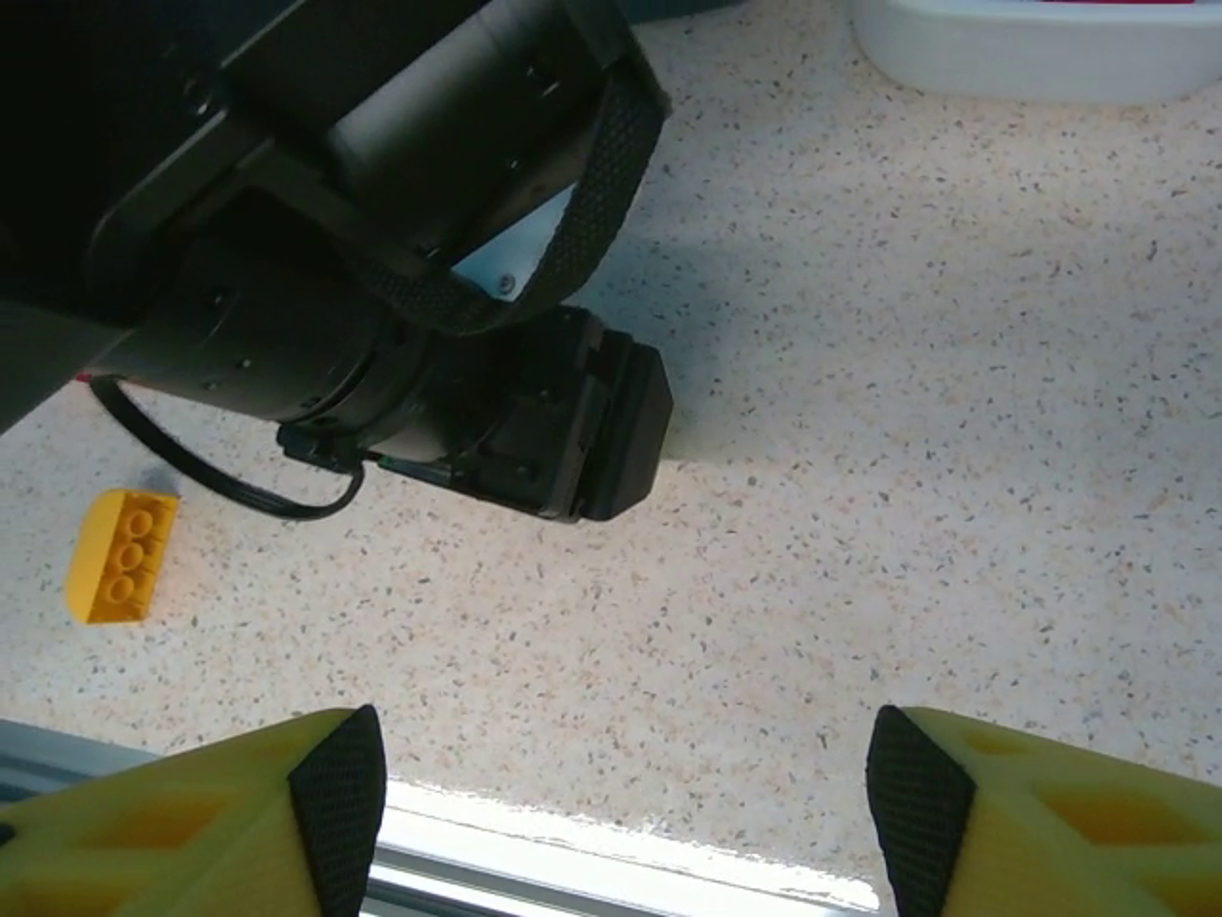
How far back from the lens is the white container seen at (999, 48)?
Roughly 10.0 in.

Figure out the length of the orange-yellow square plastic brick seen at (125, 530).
Roughly 2.5 in.

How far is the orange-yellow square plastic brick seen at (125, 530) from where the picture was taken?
Roughly 13.7 in.

